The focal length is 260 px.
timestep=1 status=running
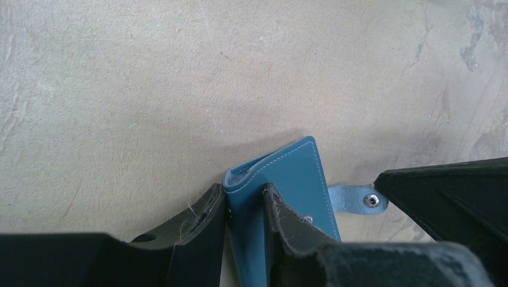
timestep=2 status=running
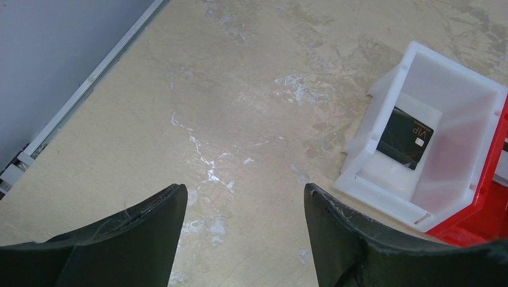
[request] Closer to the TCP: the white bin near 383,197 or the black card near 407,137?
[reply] The white bin
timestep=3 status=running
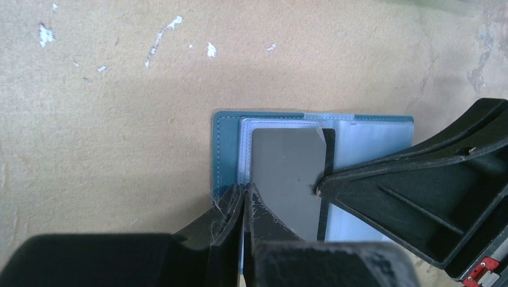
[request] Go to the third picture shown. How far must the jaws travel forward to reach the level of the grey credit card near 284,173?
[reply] 17 mm
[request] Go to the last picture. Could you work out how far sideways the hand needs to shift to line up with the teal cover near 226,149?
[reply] Left: 10 mm
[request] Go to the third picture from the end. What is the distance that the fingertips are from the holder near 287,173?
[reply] 30 mm
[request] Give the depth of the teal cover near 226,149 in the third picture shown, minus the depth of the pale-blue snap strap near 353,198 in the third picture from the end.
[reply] -44 mm
